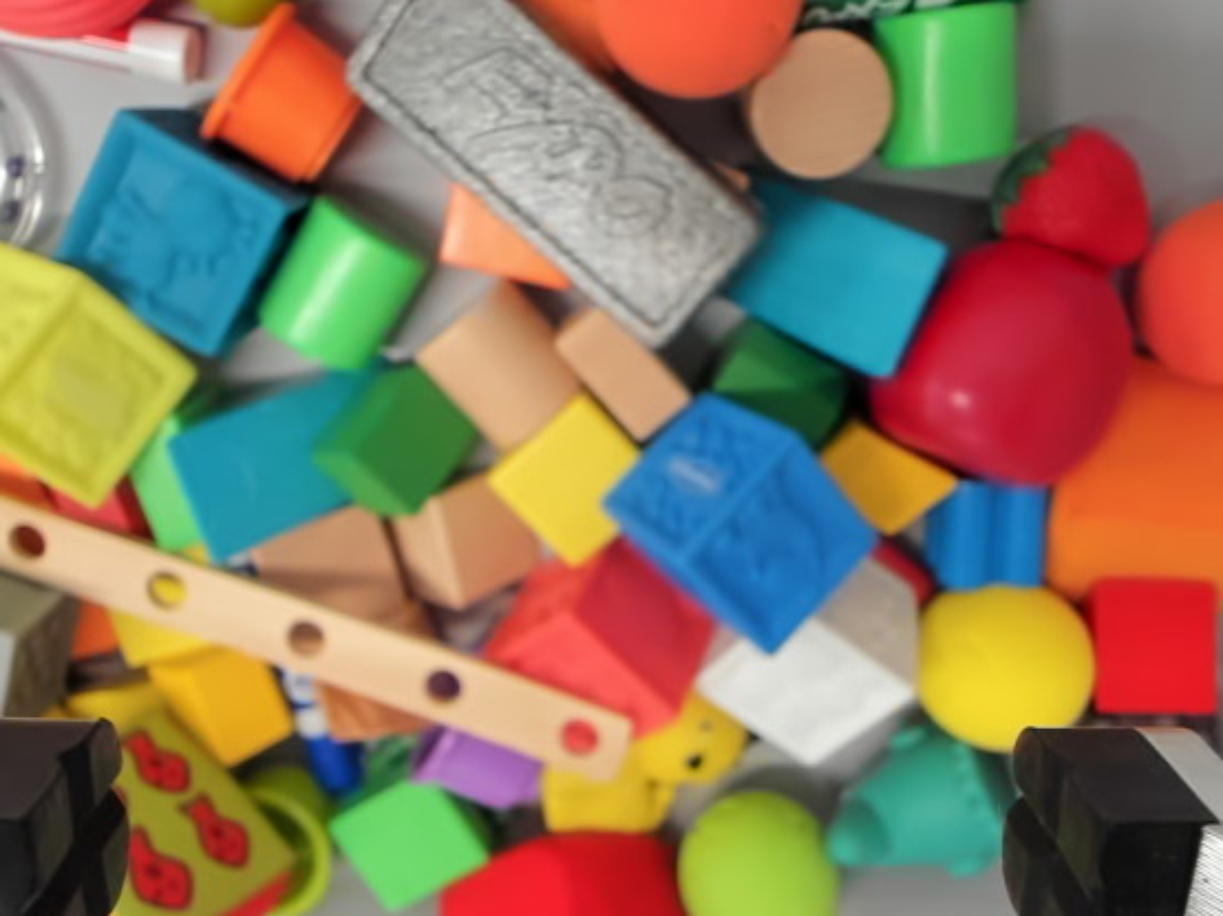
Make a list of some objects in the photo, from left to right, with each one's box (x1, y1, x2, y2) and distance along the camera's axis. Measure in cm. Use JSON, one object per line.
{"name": "blue block", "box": [57, 110, 309, 355], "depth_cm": 34.3}
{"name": "blue block", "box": [170, 373, 373, 561], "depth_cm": 37.3}
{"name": "orange plastic cup", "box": [201, 2, 362, 183], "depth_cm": 34.5}
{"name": "green cylinder block", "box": [260, 196, 428, 371], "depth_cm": 35.9}
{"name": "yellow-green block", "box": [488, 395, 638, 565], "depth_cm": 37.6}
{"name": "blue block", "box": [605, 395, 876, 651], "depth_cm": 33.1}
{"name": "blue block", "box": [729, 183, 947, 377], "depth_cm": 35.2}
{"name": "green cylinder block", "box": [828, 724, 1013, 876], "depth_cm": 40.8}
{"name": "red toy apple", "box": [872, 241, 1132, 486], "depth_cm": 33.9}
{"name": "green cylinder block", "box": [874, 2, 1018, 170], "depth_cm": 34.1}
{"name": "yellow ball", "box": [918, 585, 1095, 753], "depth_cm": 38.1}
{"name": "blue block", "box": [925, 481, 1049, 589], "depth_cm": 38.7}

